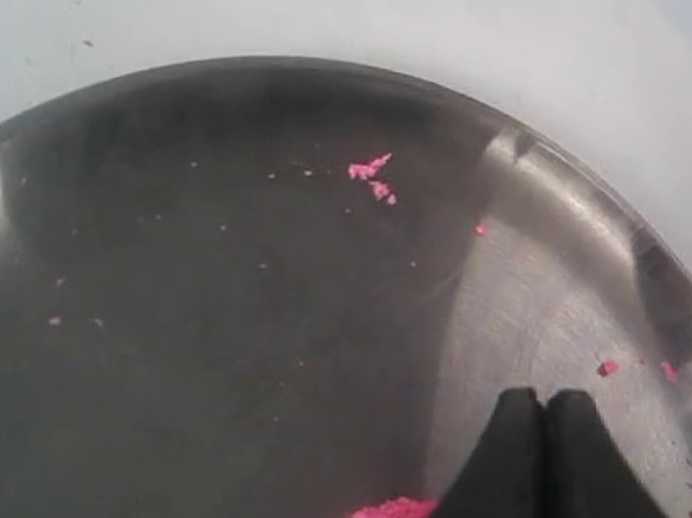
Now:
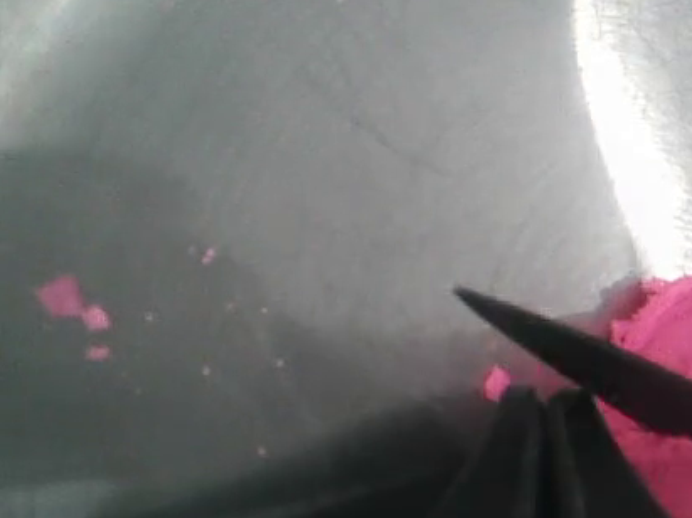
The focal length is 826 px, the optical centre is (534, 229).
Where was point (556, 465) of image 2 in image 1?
on the gripper
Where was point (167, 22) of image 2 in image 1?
out of view
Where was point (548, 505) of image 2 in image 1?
on the gripper
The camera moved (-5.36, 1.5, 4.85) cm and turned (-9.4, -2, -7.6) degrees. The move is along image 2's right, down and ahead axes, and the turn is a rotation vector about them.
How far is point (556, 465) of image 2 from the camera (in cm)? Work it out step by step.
Same point in image 1: it moves with the camera, so can't triangulate
Depth ≈ 9.3 cm
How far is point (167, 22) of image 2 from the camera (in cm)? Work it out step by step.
Same point in image 1: out of view, so can't triangulate
Depth ≈ 10.8 cm
